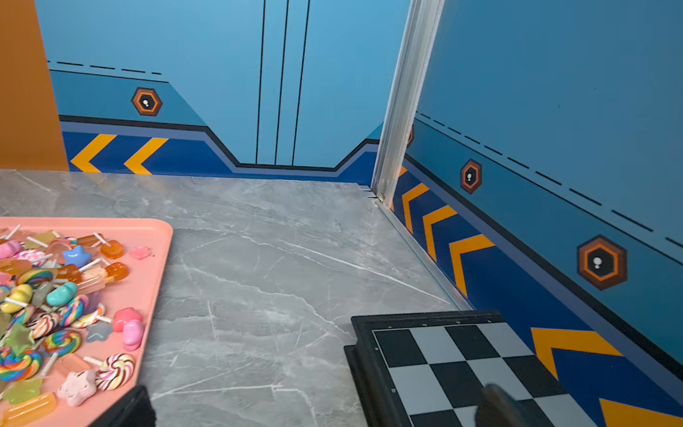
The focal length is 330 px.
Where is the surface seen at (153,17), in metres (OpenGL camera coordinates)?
(-0.291, 0.280, -0.481)

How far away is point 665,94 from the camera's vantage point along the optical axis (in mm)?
289

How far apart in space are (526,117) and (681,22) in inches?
5.56

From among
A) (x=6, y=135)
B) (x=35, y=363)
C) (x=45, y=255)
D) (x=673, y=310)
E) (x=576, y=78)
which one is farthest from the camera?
(x=6, y=135)

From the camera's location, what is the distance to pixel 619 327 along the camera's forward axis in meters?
0.317

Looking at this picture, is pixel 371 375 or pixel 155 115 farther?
pixel 155 115

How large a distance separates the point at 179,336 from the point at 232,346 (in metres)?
0.049

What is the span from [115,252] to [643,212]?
0.517m

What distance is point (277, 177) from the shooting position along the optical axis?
0.659 m

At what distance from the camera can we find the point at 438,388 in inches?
10.05

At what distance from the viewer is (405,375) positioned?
0.259m

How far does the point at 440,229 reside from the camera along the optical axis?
561 millimetres

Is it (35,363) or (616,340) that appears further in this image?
(616,340)

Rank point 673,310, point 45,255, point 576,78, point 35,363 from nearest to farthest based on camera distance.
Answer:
point 35,363
point 673,310
point 45,255
point 576,78

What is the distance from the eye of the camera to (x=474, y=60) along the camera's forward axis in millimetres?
489

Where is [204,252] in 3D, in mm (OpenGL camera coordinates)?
(-175, -46, -398)

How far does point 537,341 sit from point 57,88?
74.8 cm

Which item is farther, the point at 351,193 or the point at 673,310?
the point at 351,193

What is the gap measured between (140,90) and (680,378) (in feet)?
2.342

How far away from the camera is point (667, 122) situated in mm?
287

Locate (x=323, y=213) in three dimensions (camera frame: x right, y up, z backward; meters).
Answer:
(-0.034, 0.001, -0.548)

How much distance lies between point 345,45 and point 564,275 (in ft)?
1.519

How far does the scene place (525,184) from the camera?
411mm
